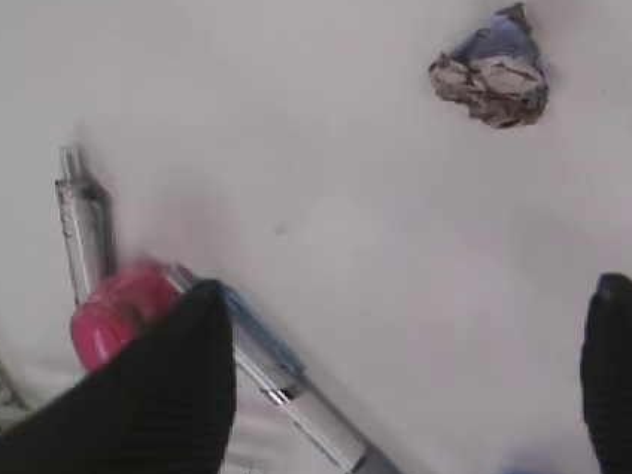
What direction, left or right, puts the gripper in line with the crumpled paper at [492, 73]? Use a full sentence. To line up with the crumpled paper at [492, 73], the gripper must shift right.
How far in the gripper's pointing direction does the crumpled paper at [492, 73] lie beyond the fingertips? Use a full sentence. For the fingertips to be even with the crumpled paper at [492, 73], the arm must advance 10.5 centimeters.
